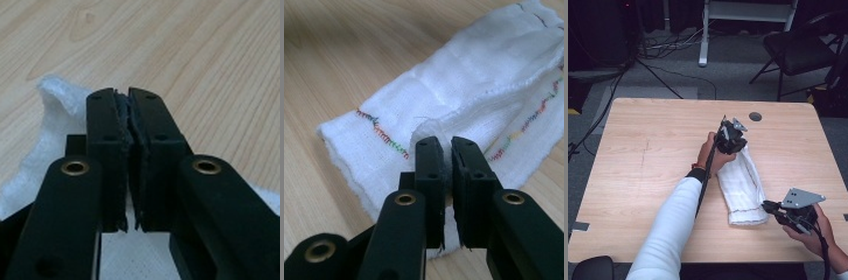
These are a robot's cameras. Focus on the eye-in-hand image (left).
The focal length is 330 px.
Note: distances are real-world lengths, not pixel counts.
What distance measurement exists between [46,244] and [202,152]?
12.9 cm

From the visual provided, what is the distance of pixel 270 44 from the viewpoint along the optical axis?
21.7cm

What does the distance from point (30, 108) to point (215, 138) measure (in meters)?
0.101

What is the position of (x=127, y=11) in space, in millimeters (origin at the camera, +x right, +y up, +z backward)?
(-9, 87, -219)

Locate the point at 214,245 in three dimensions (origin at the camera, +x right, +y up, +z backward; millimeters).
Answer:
(13, -19, -63)

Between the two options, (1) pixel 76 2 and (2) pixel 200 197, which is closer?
(2) pixel 200 197

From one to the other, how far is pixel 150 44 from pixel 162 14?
0.098 ft

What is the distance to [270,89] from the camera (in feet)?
0.652

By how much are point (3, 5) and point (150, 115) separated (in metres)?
0.173

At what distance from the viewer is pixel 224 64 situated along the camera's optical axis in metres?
0.205

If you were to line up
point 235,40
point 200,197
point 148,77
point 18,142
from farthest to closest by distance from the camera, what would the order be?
point 235,40 → point 148,77 → point 18,142 → point 200,197

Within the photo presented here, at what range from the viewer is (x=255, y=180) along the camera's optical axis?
0.558 ft

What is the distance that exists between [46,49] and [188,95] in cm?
9.1

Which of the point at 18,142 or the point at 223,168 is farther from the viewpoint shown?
the point at 18,142

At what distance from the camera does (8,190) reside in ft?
0.493

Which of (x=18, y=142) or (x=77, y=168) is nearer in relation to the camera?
(x=77, y=168)

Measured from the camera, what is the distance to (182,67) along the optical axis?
0.200 m

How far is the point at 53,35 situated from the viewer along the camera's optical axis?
202mm

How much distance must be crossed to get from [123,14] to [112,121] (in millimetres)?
150

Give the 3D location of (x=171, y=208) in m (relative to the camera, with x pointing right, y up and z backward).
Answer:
(0.008, -0.018, -0.088)

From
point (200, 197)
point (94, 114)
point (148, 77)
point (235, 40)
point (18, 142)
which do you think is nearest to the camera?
point (200, 197)

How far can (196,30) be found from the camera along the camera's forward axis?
216mm

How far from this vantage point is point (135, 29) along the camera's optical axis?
0.211m
